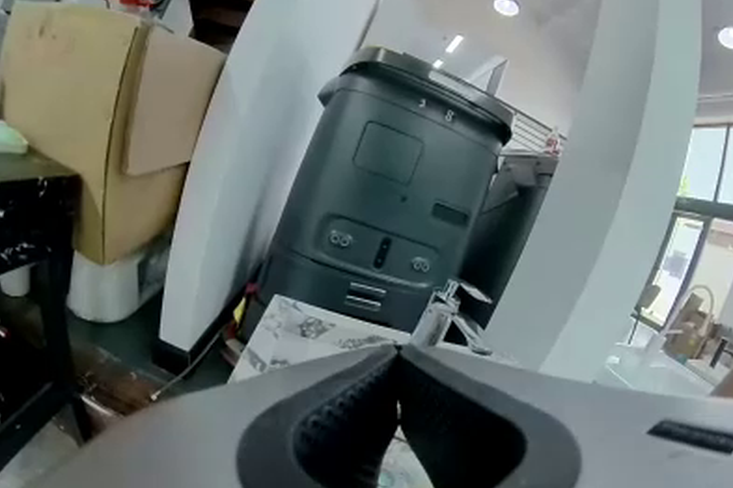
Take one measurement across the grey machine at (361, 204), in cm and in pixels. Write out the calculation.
True size ≈ 51.5 cm
Endpoints: (293, 182), (469, 240)
Apparent size = sqrt((469 - 293)^2 + (240 - 182)^2) = 185 px
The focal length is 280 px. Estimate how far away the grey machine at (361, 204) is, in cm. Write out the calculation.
Depth = focal length * true size / apparent size = 280 * 51.5 / 185 = 77.9 cm
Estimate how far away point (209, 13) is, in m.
1.79
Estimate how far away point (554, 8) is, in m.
4.21
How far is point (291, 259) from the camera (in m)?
0.72
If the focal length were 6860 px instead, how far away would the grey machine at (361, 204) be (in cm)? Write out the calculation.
Depth = focal length * true size / apparent size = 6860 * 51.5 / 185 = 1909.7 cm
